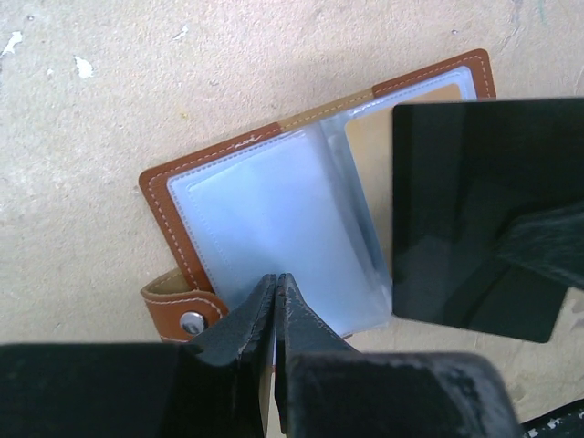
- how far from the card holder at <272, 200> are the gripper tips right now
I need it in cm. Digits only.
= 3.4
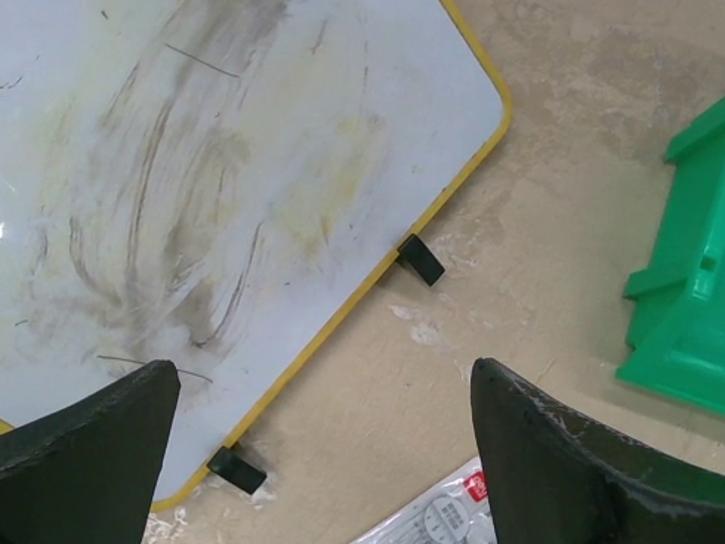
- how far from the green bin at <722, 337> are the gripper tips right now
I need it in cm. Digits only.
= 29.0
